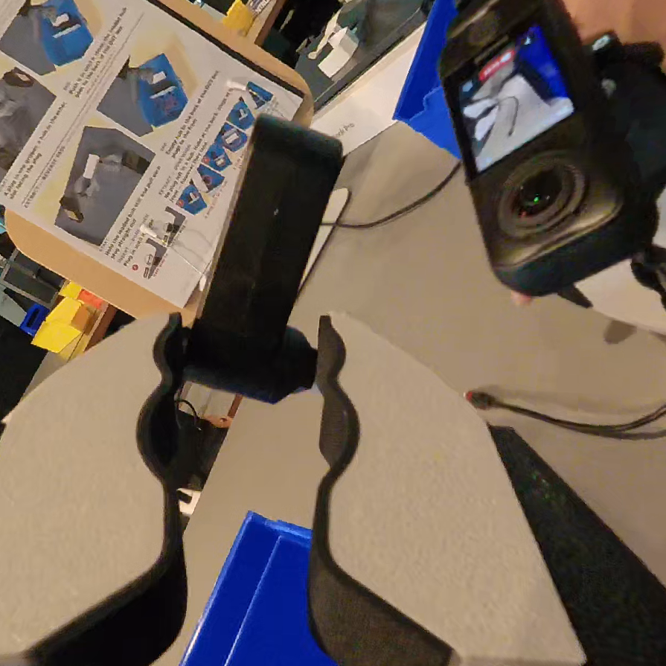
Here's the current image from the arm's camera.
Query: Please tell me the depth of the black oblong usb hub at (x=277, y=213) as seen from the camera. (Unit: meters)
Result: 0.125
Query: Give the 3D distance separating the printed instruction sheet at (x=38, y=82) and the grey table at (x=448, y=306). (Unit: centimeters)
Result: 48.9
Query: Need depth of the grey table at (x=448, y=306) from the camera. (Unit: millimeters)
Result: 506
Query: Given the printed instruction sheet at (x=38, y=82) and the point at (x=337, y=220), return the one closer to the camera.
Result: printed instruction sheet at (x=38, y=82)
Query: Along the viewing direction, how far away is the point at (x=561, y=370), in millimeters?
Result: 387
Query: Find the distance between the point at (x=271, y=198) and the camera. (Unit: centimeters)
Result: 12.4
